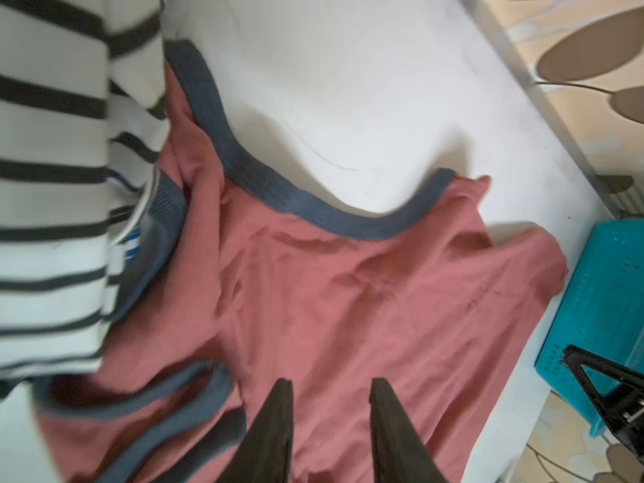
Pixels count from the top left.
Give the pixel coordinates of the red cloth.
(345, 301)
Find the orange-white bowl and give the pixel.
I don't see an orange-white bowl.
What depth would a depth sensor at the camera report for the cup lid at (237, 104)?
The camera can't see the cup lid from here.
